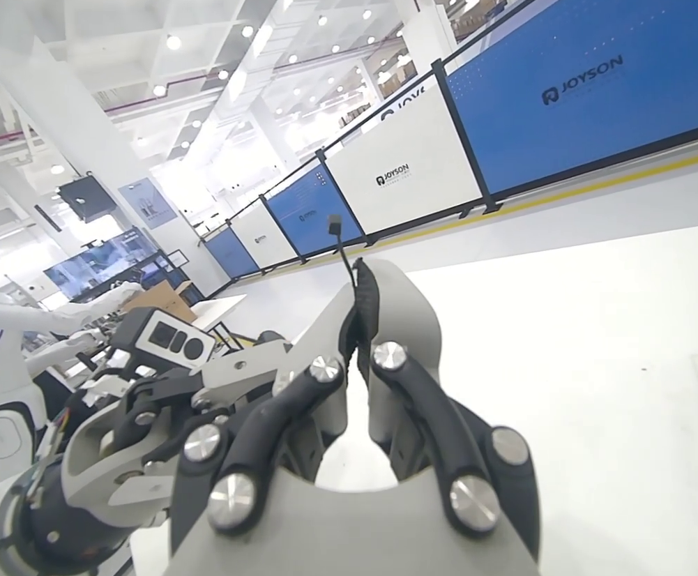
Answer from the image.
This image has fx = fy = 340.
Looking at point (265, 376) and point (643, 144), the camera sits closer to point (265, 376).
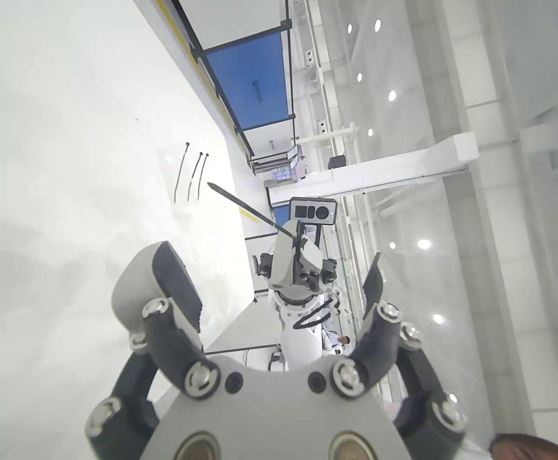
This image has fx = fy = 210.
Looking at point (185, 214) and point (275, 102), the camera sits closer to point (185, 214).
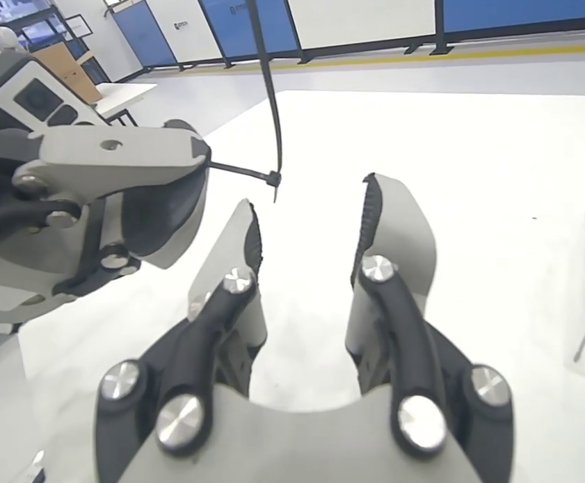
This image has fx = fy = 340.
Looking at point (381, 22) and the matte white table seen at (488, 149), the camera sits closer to the matte white table seen at (488, 149).
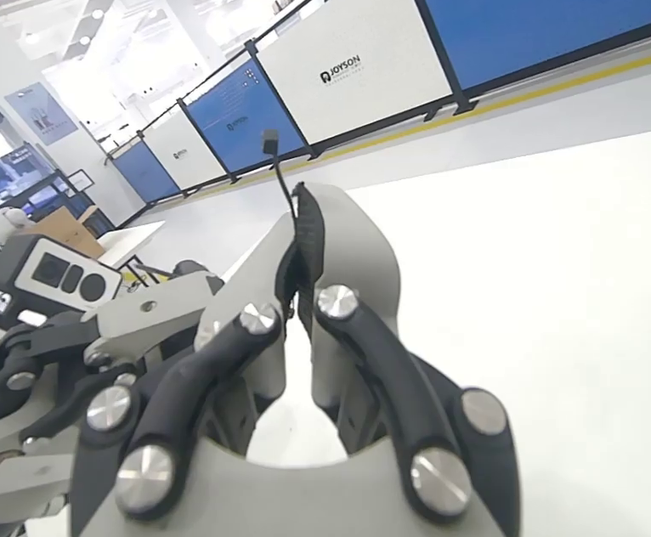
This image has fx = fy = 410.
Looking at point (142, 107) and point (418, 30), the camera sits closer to point (418, 30).
